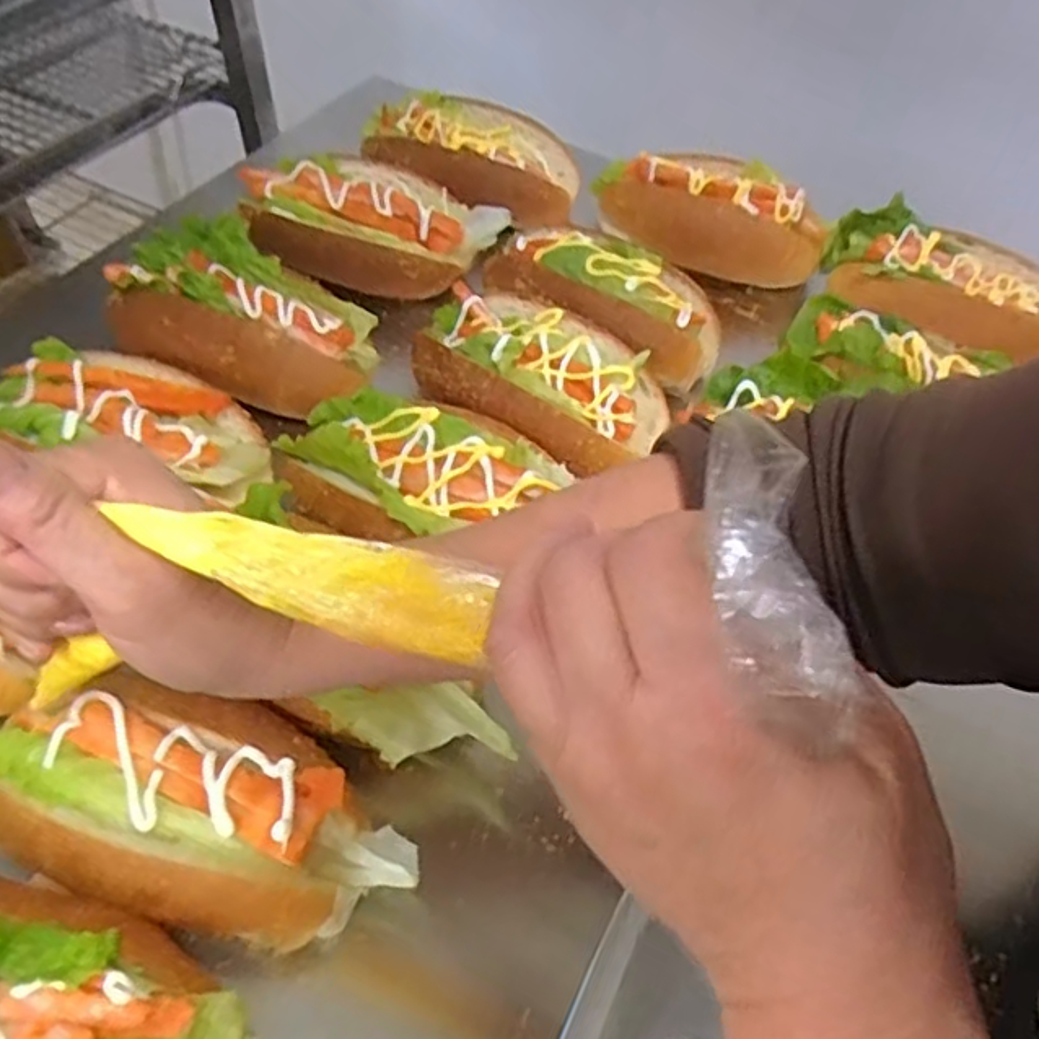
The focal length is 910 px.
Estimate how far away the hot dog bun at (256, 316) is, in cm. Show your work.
Edges: (107, 263), (368, 379)
Physical span: about 16.6 cm
Apparent span = sqrt((368 - 107)^2 + (379 - 263)^2) = 286 px
Distance from the camera = focal length * physical span / apparent span = 910 * 16.6 / 286 = 52.8 cm
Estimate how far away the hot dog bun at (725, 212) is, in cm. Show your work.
Edges: (594, 192), (826, 237)
Physical span: about 17.2 cm
Apparent span = sqrt((826 - 594)^2 + (237 - 192)^2) = 236 px
Distance from the camera = focal length * physical span / apparent span = 910 * 17.2 / 236 = 66.3 cm
